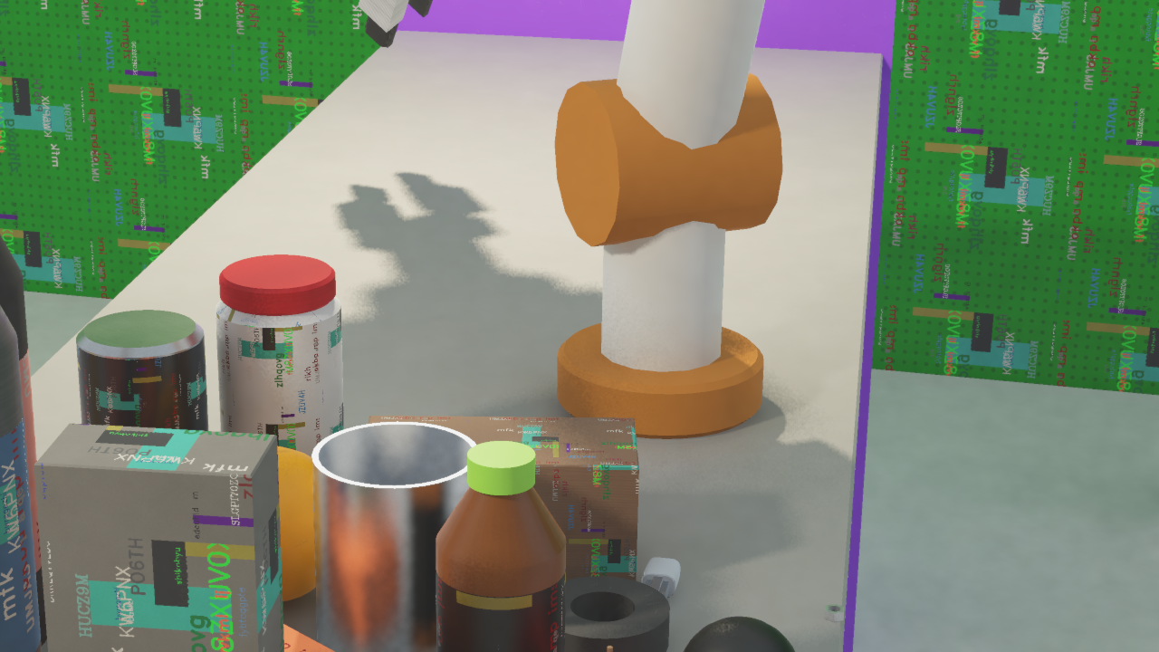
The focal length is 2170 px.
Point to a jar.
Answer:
(280, 349)

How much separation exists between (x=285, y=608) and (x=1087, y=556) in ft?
6.68

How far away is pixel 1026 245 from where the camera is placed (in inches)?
137.16

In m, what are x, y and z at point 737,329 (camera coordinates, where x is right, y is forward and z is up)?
(0.110, 1.509, -0.002)

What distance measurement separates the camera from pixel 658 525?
1.21 meters

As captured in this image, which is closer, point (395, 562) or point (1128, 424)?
point (395, 562)

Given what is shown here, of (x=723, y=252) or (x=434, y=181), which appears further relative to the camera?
(x=434, y=181)

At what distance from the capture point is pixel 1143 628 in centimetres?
276.0

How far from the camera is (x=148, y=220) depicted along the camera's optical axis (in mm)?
3807

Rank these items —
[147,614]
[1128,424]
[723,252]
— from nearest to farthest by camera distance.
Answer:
[147,614] → [723,252] → [1128,424]

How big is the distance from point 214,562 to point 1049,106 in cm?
273.4

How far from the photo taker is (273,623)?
88.6 cm

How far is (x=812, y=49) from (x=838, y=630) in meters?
1.32

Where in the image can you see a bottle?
(501, 560)

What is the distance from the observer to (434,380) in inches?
55.44

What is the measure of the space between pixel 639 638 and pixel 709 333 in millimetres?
328

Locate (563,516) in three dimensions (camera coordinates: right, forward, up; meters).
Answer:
(-0.008, 1.116, -0.098)

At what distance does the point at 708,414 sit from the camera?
1.32m

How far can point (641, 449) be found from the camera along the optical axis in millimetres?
1308
